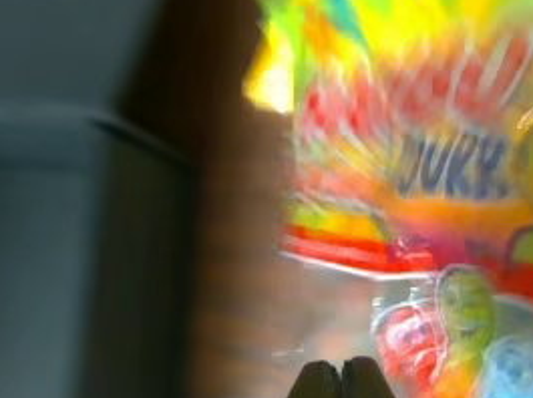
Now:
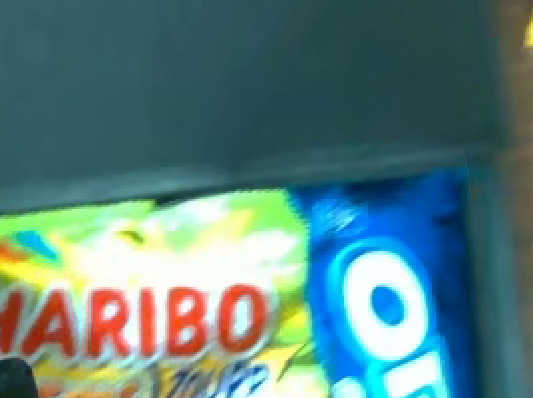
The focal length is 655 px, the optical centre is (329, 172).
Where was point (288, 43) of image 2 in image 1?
[13, 33]
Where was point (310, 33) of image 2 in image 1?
[30, 30]
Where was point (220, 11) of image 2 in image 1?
out of view
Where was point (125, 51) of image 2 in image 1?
out of view
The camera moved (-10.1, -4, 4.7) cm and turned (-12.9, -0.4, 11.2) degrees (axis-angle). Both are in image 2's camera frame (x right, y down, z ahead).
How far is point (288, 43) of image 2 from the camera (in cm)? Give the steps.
Same point in image 1: (13, 33)
Lens distortion: small
With the camera's turn undone = (13, 33) rotated by (12.9, 0.4, -11.2) degrees = (-39, -59)
Shift in x = -39 - 288 = -327 px
Pixels from centre = -39 - 329 = -368 px
Depth = (focal length × move right - pixels from centre × move ahead) / shift = (655 × (-10.1) - (-368) × 4.7) / (-327) = (-6615.5 - (-1729.6)) / (-327) = -4885.9 / (-327) = 14.9 cm
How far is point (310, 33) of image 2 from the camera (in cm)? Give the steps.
Same point in image 1: (30, 30)
Lens distortion: small
With the camera's turn undone = (30, 30) rotated by (12.9, 0.4, -11.2) degrees = (-23, -66)
Shift in x = -23 - 310 = -333 px
Pixels from centre = -23 - 329 = -352 px
Depth = (focal length × move right - pixels from centre × move ahead) / shift = (655 × (-10.1) - (-352) × 4.7) / (-333) = (-6615.5 - (-1654.4)) / (-333) = -4961.1 / (-333) = 14.9 cm
